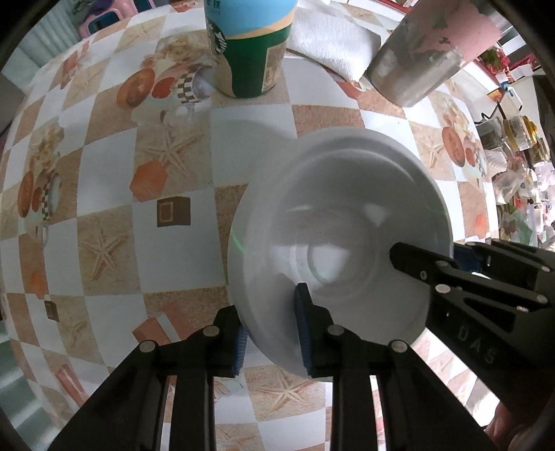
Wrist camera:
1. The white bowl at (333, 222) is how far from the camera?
13.4 cm
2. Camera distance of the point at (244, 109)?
13.9 cm
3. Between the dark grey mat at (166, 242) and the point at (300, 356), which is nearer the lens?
I don't see a dark grey mat.
